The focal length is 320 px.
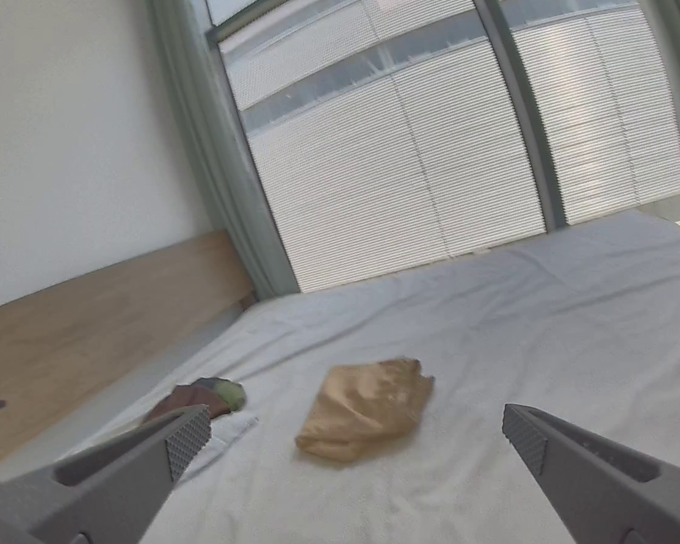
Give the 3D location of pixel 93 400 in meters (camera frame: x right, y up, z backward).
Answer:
(-0.834, -0.442, -0.876)

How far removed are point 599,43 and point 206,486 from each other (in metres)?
2.049

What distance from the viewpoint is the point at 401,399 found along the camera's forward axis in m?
0.543

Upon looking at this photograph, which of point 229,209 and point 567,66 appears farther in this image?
point 229,209

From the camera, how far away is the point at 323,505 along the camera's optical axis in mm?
429

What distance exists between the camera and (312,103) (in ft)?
5.008

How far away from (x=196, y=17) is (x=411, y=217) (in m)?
1.686

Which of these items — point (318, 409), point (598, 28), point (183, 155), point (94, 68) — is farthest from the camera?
point (183, 155)

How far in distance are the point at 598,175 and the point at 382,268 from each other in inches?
45.24

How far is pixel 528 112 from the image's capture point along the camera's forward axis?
112.1 centimetres

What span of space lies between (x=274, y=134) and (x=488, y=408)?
164.1cm

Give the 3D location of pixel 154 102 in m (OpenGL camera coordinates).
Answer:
(-1.043, 0.919, -1.464)

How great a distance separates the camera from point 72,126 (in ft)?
3.327

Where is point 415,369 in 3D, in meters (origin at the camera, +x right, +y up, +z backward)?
(0.149, -0.195, -0.611)

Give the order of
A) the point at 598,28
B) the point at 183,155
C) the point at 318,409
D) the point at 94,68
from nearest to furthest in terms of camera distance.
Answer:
1. the point at 318,409
2. the point at 598,28
3. the point at 94,68
4. the point at 183,155

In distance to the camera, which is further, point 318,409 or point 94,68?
point 94,68

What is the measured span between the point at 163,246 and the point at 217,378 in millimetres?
820

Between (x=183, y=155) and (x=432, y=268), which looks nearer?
(x=432, y=268)

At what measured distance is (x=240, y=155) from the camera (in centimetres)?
157.2

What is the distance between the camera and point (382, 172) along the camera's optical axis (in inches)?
59.64

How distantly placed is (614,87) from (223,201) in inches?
79.96

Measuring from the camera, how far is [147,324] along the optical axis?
115.9 cm

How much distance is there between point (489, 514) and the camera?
314 millimetres
